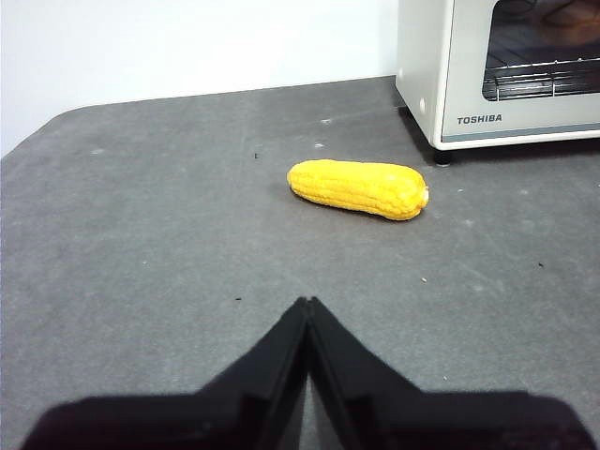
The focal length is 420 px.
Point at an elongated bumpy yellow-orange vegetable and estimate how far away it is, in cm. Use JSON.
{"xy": [392, 191], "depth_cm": 34.3}
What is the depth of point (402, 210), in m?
0.34
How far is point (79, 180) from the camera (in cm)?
48.2
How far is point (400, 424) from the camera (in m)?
0.05
